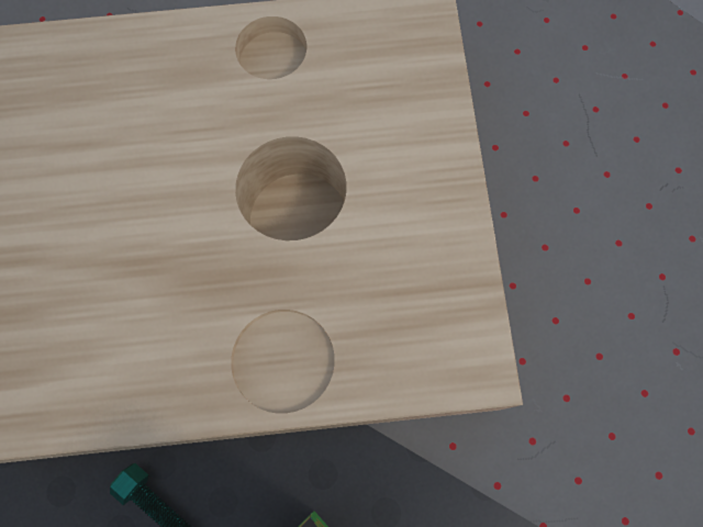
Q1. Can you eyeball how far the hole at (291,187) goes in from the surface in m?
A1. 0.04 m

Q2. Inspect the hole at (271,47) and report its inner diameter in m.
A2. 0.03 m

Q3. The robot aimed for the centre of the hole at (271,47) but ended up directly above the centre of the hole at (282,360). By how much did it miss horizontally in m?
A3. 0.13 m

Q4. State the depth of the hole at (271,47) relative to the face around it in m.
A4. 0.01 m

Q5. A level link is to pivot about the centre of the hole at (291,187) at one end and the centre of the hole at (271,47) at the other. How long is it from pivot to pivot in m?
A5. 0.06 m

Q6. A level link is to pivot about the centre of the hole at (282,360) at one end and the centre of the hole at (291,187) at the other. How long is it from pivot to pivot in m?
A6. 0.07 m

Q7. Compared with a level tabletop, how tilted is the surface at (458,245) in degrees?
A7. 0°

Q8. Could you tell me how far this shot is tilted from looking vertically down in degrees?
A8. 15°

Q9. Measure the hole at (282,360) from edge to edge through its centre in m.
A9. 0.04 m

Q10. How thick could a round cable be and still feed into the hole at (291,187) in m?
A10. 0.04 m

